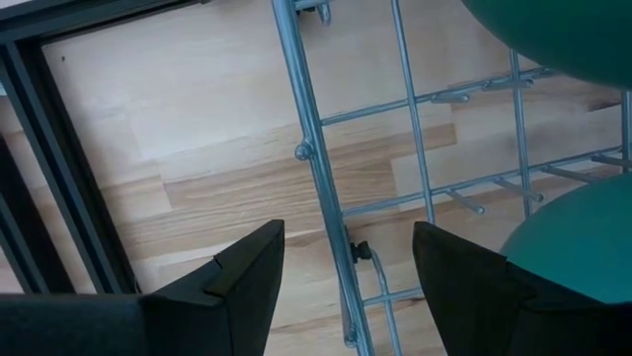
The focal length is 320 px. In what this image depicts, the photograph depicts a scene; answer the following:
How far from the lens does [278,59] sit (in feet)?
0.744

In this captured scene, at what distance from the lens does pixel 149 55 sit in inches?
8.88

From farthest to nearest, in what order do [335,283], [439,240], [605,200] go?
[335,283], [605,200], [439,240]

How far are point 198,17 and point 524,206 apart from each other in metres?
0.282

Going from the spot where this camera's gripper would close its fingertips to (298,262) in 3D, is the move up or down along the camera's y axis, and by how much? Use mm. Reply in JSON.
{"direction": "down", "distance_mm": 48}

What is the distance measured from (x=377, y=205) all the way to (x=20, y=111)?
0.263m

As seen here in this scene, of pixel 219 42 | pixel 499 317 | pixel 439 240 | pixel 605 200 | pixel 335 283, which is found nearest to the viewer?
pixel 499 317

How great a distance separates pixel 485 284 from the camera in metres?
0.067

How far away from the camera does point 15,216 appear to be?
23.7 centimetres

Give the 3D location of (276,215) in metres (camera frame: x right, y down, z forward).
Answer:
(-0.034, 0.027, 0.253)

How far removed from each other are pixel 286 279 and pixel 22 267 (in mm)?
204

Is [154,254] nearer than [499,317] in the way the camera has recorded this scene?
No

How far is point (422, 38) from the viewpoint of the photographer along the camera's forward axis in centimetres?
22.2

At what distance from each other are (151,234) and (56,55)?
0.478 feet

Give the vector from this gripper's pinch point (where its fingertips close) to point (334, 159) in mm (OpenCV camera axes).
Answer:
(1, -35, 133)

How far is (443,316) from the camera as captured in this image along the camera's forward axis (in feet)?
0.282

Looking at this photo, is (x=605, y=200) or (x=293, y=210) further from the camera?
(x=293, y=210)

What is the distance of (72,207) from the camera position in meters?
0.237

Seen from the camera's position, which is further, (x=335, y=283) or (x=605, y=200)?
(x=335, y=283)

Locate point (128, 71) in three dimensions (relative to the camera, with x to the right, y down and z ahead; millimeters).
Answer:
(-137, -79, 228)

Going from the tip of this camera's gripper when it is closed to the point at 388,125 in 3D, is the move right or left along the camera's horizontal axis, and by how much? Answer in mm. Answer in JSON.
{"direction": "right", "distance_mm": 41}

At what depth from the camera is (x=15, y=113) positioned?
233mm

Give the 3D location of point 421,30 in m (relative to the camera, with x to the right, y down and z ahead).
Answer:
(0.071, -0.104, 0.220)

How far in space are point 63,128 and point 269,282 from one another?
0.238 m

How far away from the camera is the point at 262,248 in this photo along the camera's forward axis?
0.080 m

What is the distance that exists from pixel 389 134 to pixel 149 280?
229 millimetres

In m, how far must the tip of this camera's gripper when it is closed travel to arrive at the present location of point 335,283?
0.170
